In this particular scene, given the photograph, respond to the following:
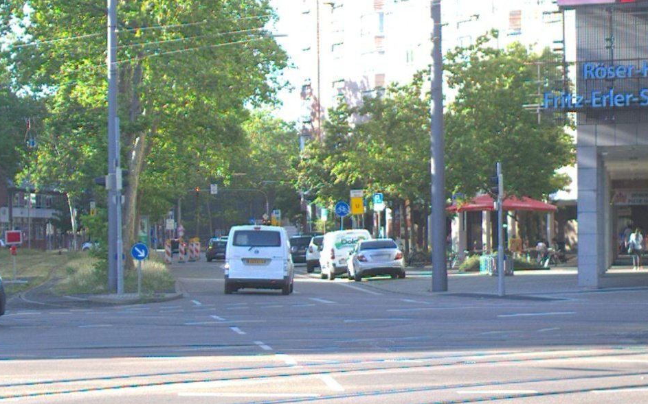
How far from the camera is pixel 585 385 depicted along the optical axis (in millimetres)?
24356

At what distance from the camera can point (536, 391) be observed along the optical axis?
23.5m

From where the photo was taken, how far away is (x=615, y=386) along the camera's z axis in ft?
78.9

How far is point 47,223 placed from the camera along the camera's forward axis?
79.6 meters

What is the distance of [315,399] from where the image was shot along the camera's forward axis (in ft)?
74.4

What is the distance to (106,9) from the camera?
6803 cm

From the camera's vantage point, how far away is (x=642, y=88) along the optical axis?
2534 inches
